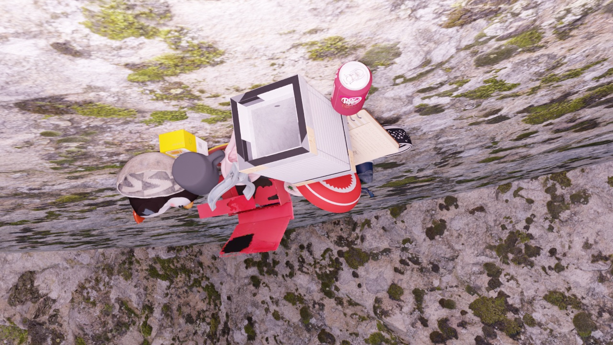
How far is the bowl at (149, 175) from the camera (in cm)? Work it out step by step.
Edge pixels: (117, 189), (184, 189)
True size across the view ≈ 16.4 cm
Size in pixels = 184 − 117 = 67 px
Focal length ≈ 440 px
Distance from the camera = focal length × true size / size in pixels = 440 × 16.4 / 67 = 107.7 cm
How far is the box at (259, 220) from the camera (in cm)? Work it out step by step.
Edge pixels: (276, 179), (236, 255)
True size across the view ≈ 25.1 cm
Size in pixels = √((276 − 236)² + (255 − 179)²) = 86 px
Distance from the camera = focal length × true size / size in pixels = 440 × 25.1 / 86 = 128.4 cm
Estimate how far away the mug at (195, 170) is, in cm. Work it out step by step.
Edge pixels: (171, 173), (219, 173)
True size across the view ≈ 10.6 cm
Size in pixels = 219 − 171 = 48 px
Distance from the camera = focal length × true size / size in pixels = 440 × 10.6 / 48 = 97.2 cm
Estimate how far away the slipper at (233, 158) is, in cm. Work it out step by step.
Edge pixels: (232, 132), (259, 177)
True size across the view ≈ 12.1 cm
Size in pixels = √((259 − 232)² + (177 − 132)²) = 52 px
Distance from the camera = focal length × true size / size in pixels = 440 × 12.1 / 52 = 102.4 cm
